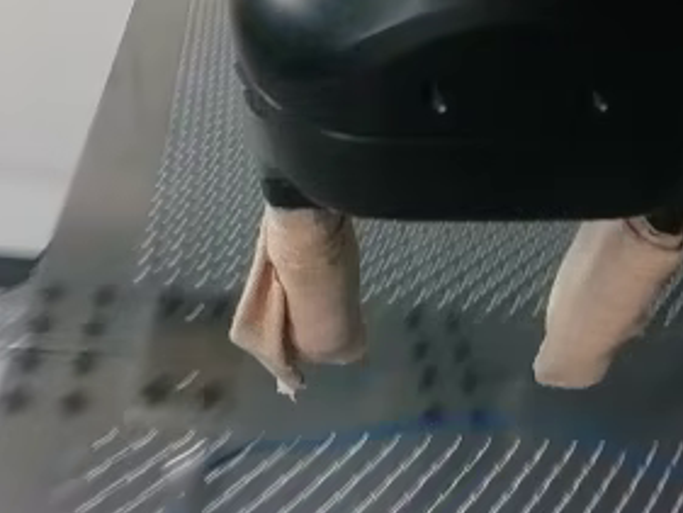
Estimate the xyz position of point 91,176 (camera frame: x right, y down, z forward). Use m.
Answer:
(-0.194, -0.062, 0.604)

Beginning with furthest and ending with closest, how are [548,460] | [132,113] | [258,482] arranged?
[132,113]
[548,460]
[258,482]

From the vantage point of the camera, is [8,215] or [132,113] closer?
[8,215]

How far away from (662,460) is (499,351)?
0.429 feet

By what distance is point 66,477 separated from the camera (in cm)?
39.2

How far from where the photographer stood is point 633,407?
0.500 meters

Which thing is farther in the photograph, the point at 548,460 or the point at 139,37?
the point at 139,37

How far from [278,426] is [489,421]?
136mm

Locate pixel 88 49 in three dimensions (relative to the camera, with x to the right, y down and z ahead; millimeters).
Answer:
(-279, -230, 871)

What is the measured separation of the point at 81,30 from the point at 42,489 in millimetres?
656

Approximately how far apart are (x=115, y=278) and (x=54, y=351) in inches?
2.94

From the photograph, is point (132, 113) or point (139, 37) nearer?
point (132, 113)

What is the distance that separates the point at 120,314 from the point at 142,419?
88 mm

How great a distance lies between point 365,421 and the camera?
17.78 inches

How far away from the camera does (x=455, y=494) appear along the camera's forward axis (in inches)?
16.47

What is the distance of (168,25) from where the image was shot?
33.63 inches

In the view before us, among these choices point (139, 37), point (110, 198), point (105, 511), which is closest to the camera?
point (105, 511)

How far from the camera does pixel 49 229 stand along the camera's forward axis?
55.1cm

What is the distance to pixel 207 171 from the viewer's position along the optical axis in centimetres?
64.1

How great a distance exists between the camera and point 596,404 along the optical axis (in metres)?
0.496

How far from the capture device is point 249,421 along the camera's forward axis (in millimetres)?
438

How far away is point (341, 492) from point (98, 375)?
0.159 m

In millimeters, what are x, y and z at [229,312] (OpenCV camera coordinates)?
(-74, 38, 504)
